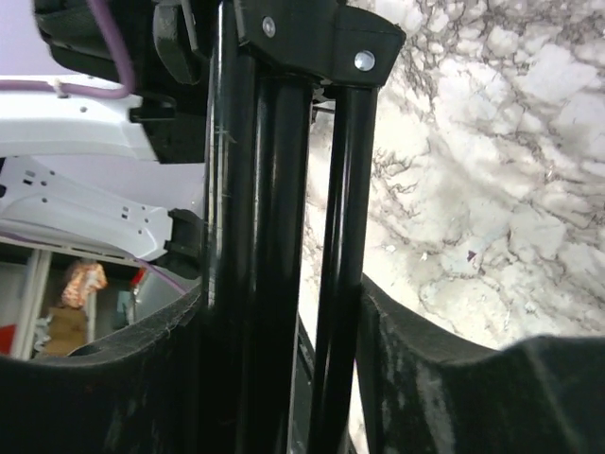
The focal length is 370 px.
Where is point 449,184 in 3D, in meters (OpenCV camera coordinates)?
(0.137, -0.043, 0.350)

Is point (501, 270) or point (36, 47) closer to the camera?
point (501, 270)

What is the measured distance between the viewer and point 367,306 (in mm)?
105

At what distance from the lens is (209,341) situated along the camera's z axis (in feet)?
0.32

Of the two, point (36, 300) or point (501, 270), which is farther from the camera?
point (36, 300)

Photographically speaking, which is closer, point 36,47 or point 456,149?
point 456,149

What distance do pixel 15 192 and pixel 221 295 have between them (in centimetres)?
41.0

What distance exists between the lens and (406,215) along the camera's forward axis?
0.38m

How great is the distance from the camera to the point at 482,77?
34.9 centimetres

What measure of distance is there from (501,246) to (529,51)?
0.572 ft

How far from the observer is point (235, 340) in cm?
9.9

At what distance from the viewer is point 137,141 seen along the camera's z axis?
0.29 m

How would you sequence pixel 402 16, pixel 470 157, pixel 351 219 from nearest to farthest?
pixel 351 219
pixel 470 157
pixel 402 16

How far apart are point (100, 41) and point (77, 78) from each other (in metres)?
0.09

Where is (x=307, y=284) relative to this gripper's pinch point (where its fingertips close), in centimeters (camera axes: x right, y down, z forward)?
(0.9, 5.0, 32.4)

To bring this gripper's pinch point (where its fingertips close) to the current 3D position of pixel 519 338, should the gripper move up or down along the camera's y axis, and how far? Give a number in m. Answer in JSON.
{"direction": "down", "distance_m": 0.061}

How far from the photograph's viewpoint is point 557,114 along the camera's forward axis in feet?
0.95

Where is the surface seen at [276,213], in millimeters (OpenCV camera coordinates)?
(-8, -5, 105)

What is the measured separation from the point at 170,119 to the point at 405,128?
0.25 m

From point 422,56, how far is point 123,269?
2670 millimetres

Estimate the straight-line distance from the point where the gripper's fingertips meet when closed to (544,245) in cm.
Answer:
22.4

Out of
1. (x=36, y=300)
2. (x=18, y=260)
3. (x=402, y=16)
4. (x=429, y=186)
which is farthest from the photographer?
(x=18, y=260)

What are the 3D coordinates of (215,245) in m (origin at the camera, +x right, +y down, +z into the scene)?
(-0.024, 0.004, 0.097)

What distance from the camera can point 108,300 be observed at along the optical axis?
2634 mm

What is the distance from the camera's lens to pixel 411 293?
1.161 ft

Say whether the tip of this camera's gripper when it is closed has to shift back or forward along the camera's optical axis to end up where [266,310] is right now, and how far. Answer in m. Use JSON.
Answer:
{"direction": "back", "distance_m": 0.044}

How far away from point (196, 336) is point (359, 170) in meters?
0.07
